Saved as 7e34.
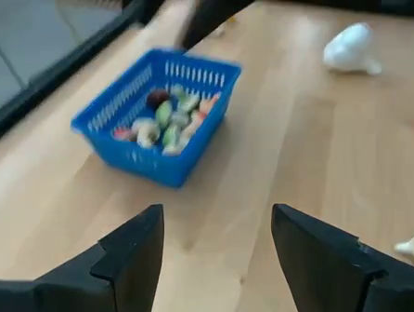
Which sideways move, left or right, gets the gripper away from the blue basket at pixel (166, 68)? right
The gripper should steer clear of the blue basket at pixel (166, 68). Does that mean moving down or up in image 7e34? down
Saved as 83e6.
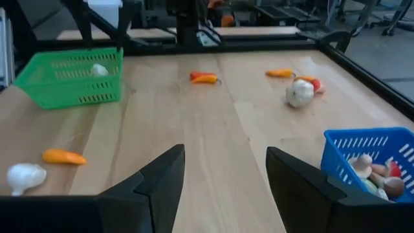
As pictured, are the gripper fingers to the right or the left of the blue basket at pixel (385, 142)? left
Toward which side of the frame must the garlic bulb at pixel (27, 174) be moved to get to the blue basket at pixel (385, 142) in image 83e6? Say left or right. right
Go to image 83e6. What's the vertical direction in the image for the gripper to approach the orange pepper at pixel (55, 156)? down
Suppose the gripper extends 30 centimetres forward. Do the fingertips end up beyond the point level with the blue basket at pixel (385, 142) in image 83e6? yes
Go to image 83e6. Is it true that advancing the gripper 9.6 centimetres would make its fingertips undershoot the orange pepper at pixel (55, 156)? yes
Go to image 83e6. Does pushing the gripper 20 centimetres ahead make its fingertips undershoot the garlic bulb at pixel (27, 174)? no
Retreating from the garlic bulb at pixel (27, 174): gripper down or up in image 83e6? up
